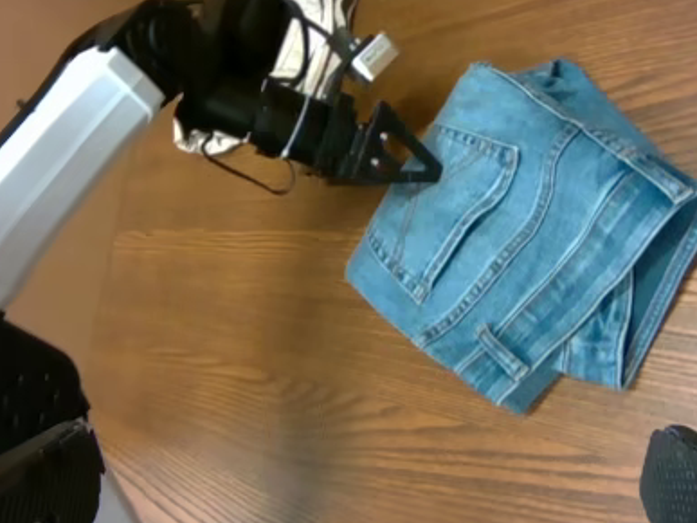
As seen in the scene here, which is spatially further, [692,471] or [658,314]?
[658,314]

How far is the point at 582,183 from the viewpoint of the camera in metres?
0.385

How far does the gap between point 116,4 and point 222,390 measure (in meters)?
0.694

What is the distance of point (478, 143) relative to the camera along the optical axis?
1.477ft

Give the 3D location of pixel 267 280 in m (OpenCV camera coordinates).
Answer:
(-0.094, 0.022, 0.695)

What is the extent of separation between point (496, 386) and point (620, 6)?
12.56 inches

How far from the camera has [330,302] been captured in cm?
61.6

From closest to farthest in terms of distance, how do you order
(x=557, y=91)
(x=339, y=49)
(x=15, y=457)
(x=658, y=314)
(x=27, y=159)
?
1. (x=15, y=457)
2. (x=27, y=159)
3. (x=658, y=314)
4. (x=557, y=91)
5. (x=339, y=49)

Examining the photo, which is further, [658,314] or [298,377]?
[298,377]

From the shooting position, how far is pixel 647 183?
1.159 feet

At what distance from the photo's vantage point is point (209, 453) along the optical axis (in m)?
0.707

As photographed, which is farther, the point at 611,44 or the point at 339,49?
the point at 339,49

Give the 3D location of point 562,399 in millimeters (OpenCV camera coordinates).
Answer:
(159, 102, 429)

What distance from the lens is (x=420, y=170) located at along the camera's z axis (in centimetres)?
49.8

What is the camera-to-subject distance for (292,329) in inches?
25.52

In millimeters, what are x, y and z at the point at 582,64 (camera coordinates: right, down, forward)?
(193, -163, 468)

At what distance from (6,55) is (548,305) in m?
0.883

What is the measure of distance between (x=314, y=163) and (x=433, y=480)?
28.1 centimetres

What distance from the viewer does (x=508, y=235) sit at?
43.2cm

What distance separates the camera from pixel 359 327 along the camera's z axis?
22.86 inches

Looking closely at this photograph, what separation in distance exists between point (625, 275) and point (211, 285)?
21.25 inches

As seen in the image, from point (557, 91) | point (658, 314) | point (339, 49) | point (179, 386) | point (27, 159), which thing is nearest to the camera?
point (27, 159)

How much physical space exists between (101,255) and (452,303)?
2.423 feet
